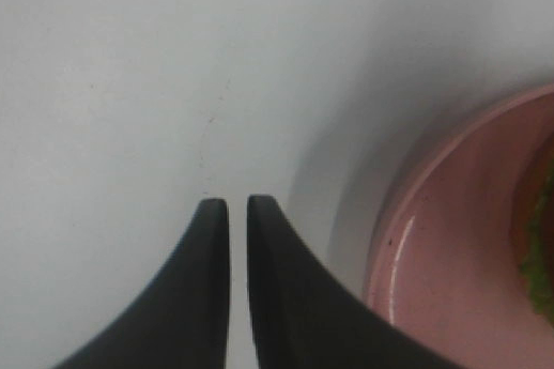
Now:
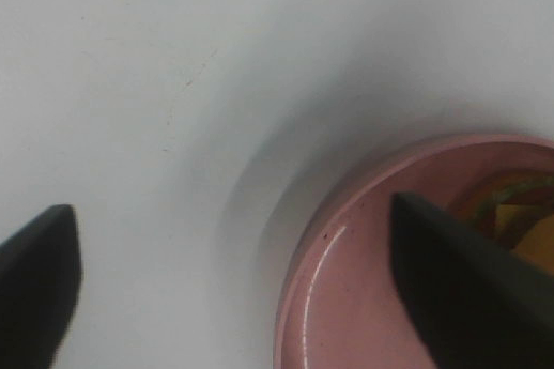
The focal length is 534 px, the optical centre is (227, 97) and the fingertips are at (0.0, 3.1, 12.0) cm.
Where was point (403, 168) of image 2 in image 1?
[453, 150]
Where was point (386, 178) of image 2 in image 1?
[437, 165]
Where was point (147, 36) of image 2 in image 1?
[159, 85]
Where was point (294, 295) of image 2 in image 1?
[375, 310]
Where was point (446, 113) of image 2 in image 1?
[491, 77]
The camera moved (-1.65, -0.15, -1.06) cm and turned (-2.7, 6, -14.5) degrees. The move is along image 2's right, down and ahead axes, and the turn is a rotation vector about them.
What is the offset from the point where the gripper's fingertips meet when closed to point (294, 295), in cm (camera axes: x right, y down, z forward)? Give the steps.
Match in image 1: (375, 310)
Lens distortion: small
With the camera's turn undone = (375, 310) rotated by (2.7, -6, 14.5) degrees = (262, 300)
Shift in x = 262 − 294 = -32 px
Pixels from centre = 262 − 227 = 35 px
Depth = (focal length × move right − pixels from centre × move ahead) / shift = (534 × (-1.65) − 35 × (-1.06)) / (-32) = (-881.1 − (-37.1)) / (-32) = -844 / (-32) = 26.4 cm
Right of the camera = (x − centre x) × depth / focal length = (294 − 227) × 26.4 / 534 = 3.3 cm
Down from the camera = (y − centre y) × depth / focal length = (295 − 97) × 26.4 / 534 = 9.8 cm
Offset = (right, down, depth) − fingertips = (3.3, 9.8, 26.4) − (0.0, 3.1, 12.0) = (3.3, 6.7, 14.4) cm
Would the fingertips close on that exact spot? no
